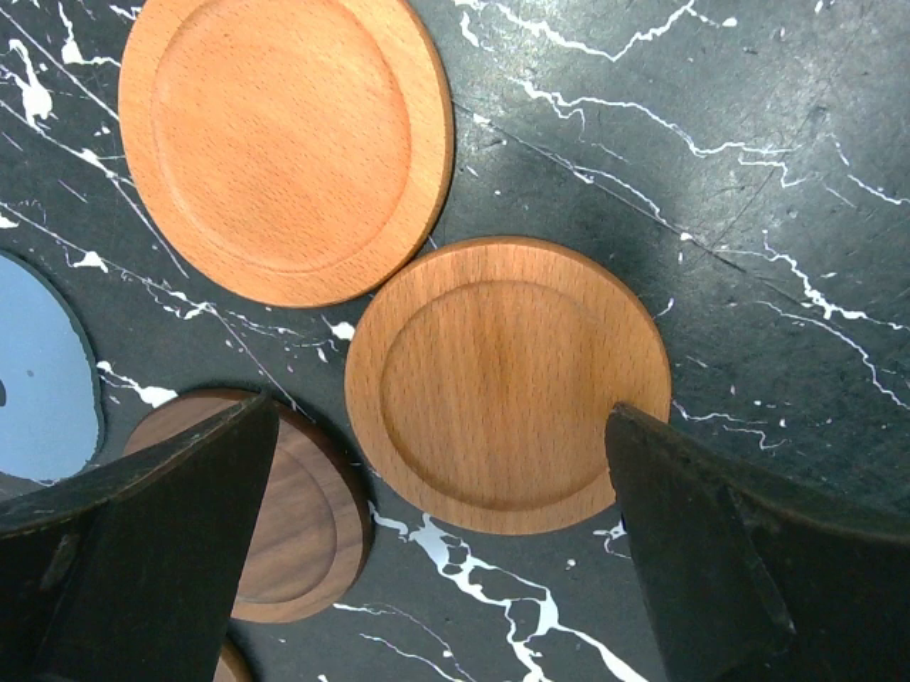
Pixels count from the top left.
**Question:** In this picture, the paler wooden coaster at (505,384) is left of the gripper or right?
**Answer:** right

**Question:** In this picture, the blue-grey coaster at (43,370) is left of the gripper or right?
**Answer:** left

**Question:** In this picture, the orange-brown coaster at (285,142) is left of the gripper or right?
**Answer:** left

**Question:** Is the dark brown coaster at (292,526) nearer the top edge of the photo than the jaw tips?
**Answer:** no

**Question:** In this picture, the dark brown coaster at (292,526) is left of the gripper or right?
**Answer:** left

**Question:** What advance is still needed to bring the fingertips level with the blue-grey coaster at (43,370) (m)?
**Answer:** approx. 0.029 metres

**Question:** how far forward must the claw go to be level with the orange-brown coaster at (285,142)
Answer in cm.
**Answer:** approx. 4.9 centimetres

